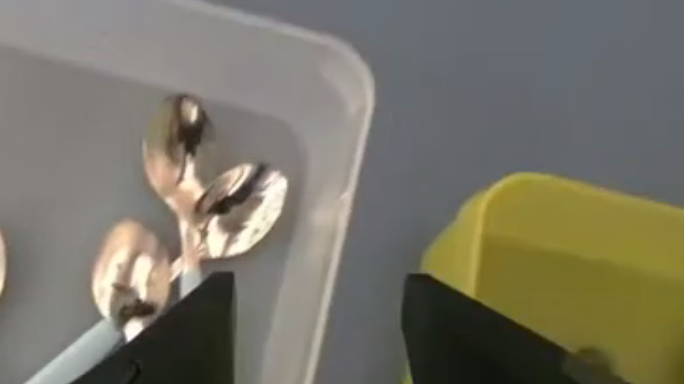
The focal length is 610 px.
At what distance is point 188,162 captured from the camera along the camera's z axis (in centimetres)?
23.5

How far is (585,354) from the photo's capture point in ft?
0.86

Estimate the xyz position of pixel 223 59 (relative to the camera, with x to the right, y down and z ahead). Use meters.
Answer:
(-0.044, -0.049, 0.221)

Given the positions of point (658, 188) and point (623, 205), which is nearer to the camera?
point (623, 205)

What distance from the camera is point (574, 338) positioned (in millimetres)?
266

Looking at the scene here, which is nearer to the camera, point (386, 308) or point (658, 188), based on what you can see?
point (386, 308)

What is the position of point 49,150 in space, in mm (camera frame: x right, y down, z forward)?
(-117, -16, 229)

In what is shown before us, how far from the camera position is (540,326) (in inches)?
10.35

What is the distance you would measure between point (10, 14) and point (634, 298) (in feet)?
0.93

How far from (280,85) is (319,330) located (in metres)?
0.10

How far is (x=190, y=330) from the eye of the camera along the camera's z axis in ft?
0.26

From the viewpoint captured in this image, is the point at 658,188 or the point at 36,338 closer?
the point at 36,338

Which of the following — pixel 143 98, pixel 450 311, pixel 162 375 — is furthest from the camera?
pixel 143 98

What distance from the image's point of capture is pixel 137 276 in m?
0.23

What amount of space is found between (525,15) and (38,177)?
8.97 inches

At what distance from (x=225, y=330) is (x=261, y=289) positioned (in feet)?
0.52

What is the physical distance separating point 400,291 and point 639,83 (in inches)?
6.07

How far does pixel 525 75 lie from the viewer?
287 mm

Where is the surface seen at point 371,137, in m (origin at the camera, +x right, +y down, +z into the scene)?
(0.012, -0.023, 0.264)

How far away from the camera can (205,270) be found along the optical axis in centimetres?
23.5

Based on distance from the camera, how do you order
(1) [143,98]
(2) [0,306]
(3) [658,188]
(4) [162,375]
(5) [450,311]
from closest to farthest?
(4) [162,375] → (5) [450,311] → (2) [0,306] → (1) [143,98] → (3) [658,188]

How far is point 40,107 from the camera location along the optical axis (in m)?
0.23

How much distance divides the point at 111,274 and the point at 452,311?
16.9cm
